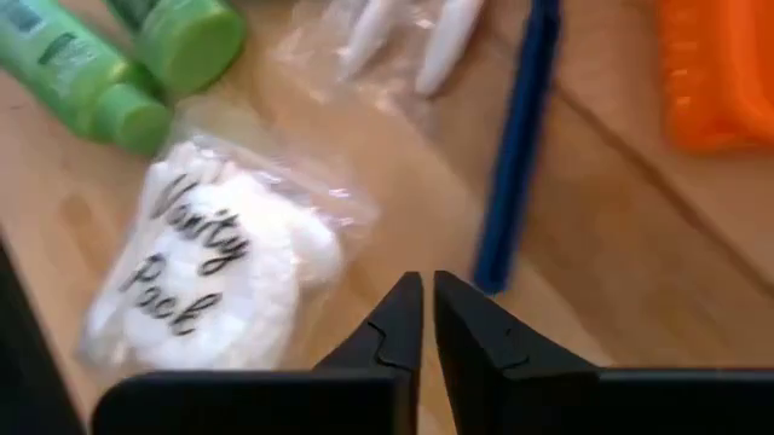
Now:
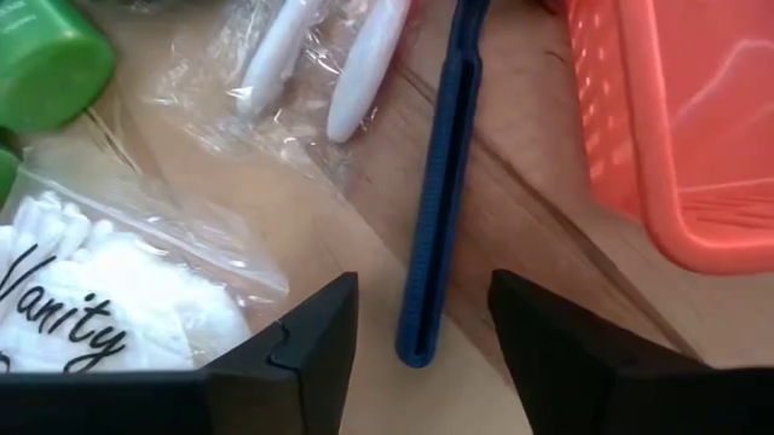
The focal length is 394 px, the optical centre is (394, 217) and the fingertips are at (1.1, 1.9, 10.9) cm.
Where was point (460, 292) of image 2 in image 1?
[534, 228]
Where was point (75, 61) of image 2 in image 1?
[218, 32]
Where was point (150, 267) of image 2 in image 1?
[265, 196]
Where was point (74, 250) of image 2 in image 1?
[210, 179]
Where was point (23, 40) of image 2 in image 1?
[183, 18]
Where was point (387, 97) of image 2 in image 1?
[472, 56]
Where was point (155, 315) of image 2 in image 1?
[270, 228]
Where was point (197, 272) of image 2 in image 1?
[303, 203]
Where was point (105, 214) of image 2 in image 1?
[232, 155]
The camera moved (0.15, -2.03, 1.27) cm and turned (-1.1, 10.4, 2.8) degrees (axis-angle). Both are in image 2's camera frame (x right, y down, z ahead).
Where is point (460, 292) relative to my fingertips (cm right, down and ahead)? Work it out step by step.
Same point in image 1: (534, 228)
Lens distortion: small
With the camera's turn undone = (534, 228) rotated by (1.1, -10.4, -2.8) degrees = (458, 215)
Shift in y = 215 − 292 = -77 px
Pixels from centre = 215 − 217 = -2 px
Depth = (focal length × move down − pixels from centre × move ahead) / shift = (394 × (-2.03) − (-2) × 1.27) / (-77) = (-799.82 − (-2.54)) / (-77) = -797.28 / (-77) = 10.4 cm
Right of the camera = (x − centre x) × depth / focal length = (460 − 394) × 10.4 / 394 = 1.7 cm
Down from the camera = (y − centre y) × depth / focal length = (292 − 217) × 10.4 / 394 = 2.0 cm
From the fingertips = (right, down, depth) − fingertips = (1.7, 2.0, 10.4) − (1.1, 1.9, 10.9) = (0.6, 0.1, -0.5) cm
Would the fingertips close on that exact spot? yes
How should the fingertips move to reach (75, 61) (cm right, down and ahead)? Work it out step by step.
Same point in image 1: (218, 32)
Lens distortion: small
With the camera's turn undone = (218, 32) rotated by (1.1, -10.4, -2.8) degrees = (111, 13)
Shift in y = 13 − 61 = -48 px
Pixels from centre = 13 − 217 = -204 px
Depth = (focal length × move down − pixels from centre × move ahead) / shift = (394 × (-2.03) − (-204) × 1.27) / (-48) = (-799.82 − (-259.08)) / (-48) = -540.74 / (-48) = 11.3 cm
Right of the camera ≈ -9.3 cm
Down from the camera ≈ -4.6 cm
From the fingertips = (right, down, depth) − fingertips = (-9.3, -4.6, 11.3) − (1.1, 1.9, 10.9) = (-10.4, -6.5, 0.4) cm
Would the fingertips close on that exact spot? no
